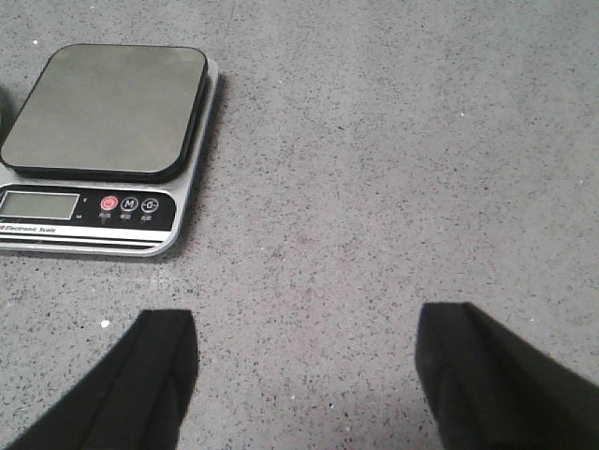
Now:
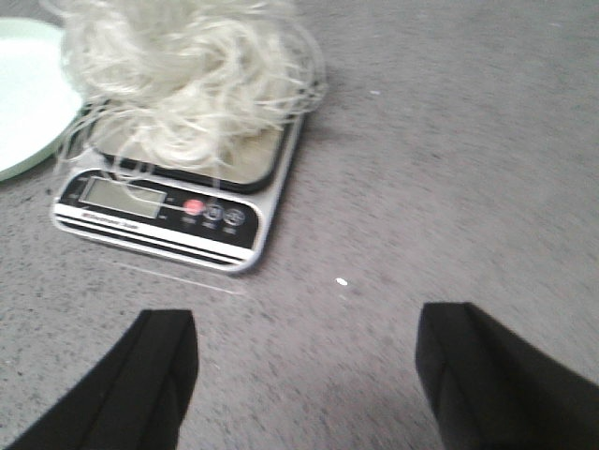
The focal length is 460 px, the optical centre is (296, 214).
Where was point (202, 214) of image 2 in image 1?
[117, 207]
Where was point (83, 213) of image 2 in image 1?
[1, 226]
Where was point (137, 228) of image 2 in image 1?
[53, 230]
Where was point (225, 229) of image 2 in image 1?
[141, 217]
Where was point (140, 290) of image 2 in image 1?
[65, 290]
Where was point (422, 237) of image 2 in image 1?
[336, 199]
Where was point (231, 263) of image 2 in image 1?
[150, 247]
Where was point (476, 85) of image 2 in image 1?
[372, 62]
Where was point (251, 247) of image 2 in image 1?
[169, 229]
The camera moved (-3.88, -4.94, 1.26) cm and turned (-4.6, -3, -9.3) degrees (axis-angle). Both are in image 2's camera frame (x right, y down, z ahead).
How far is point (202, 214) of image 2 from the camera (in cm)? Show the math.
Same point in image 1: (117, 207)
Lens distortion: small
Without the rotation = (117, 207) rotated by (4.6, 3, 9.3) degrees = (149, 144)
Shift in y = 144 - 214 = -70 px
Pixels from centre = 144 - 214 = -70 px
Depth = (focal length × move down - pixels from centre × move ahead) / shift = (460 × (-4.94) - (-70) × 1.26) / (-70) = (-2272.4 - (-88.2)) / (-70) = -2184.2 / (-70) = 31.2 cm
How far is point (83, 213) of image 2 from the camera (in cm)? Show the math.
Same point in image 1: (1, 226)
Lens distortion: small
Without the rotation = (1, 226) rotated by (4.6, 3, 9.3) degrees = (37, 145)
Shift in y = 145 - 213 = -68 px
Pixels from centre = 145 - 214 = -69 px
Depth = (focal length × move down - pixels from centre × move ahead) / shift = (460 × (-4.94) - (-69) × 1.26) / (-68) = (-2272.4 - (-86.94)) / (-68) = -2185.46 / (-68) = 32.1 cm
